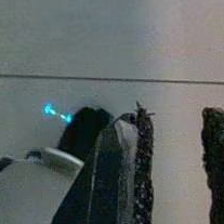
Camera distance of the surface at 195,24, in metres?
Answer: It's roughly 0.658 metres from the lens.
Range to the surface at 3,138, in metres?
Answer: That's 0.663 metres.
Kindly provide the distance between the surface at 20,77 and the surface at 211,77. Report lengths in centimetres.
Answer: About 28.8 centimetres, straight-line.
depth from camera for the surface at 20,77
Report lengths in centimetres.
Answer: Approximately 65.9 centimetres.
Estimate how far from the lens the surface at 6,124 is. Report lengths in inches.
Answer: About 26.1 inches.
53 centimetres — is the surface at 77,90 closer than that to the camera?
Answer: No
